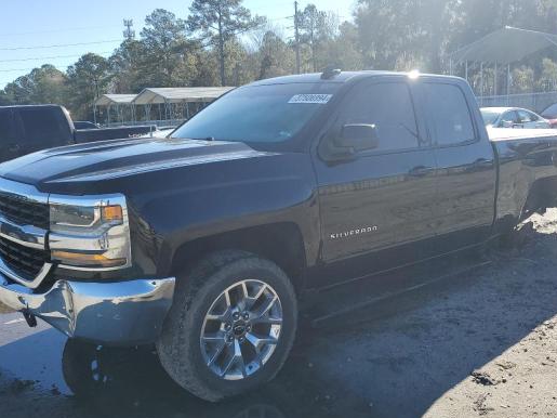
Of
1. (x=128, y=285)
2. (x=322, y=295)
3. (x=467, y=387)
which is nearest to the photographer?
(x=128, y=285)

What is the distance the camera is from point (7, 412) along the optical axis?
3475mm

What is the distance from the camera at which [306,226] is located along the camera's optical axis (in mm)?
3739

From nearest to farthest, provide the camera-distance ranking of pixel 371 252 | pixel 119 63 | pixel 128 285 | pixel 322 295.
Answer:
pixel 128 285 → pixel 371 252 → pixel 322 295 → pixel 119 63

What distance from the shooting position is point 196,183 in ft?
10.7

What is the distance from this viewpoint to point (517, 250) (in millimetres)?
6543

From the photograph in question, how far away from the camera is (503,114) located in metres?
15.1

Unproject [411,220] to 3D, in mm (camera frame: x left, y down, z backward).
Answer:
(-1071, 92, -4492)

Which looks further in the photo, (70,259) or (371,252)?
(371,252)

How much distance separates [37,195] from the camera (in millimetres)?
3194

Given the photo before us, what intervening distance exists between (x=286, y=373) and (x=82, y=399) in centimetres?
133

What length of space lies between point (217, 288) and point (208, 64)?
6134 centimetres

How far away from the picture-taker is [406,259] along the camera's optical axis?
461cm

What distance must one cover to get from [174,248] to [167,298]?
28cm

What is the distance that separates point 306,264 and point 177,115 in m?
50.3

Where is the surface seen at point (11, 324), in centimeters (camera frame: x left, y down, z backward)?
(237, 103, -503)

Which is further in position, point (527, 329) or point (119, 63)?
point (119, 63)

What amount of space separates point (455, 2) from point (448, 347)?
46360 millimetres

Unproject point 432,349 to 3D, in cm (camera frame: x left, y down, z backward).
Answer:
(-114, 104, -412)

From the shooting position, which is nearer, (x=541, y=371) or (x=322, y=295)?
(x=541, y=371)

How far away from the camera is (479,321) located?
4.60 metres

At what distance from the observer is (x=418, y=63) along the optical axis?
1973 inches

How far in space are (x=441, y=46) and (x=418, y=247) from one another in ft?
150
